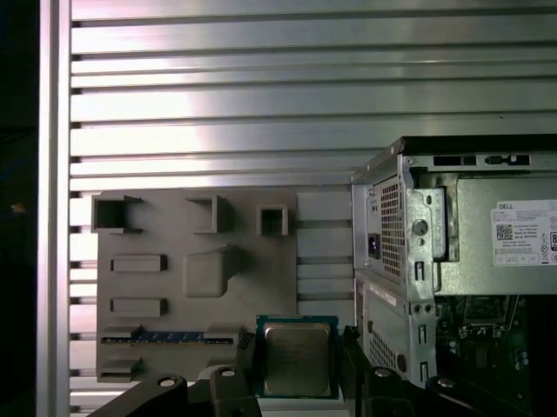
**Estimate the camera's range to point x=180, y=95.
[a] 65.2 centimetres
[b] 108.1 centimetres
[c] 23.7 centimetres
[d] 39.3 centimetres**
d

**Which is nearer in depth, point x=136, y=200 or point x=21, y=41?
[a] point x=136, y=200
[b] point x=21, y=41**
a

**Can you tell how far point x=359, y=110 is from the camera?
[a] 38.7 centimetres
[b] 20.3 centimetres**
a

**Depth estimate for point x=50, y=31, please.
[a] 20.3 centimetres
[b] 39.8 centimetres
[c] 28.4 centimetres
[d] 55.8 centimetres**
b

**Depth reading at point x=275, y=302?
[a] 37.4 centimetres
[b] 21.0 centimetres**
a

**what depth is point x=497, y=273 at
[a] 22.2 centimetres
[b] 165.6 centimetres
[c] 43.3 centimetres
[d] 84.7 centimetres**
a

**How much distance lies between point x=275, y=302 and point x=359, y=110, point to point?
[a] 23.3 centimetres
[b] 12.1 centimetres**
a

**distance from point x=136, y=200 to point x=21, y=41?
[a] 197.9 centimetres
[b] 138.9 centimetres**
b

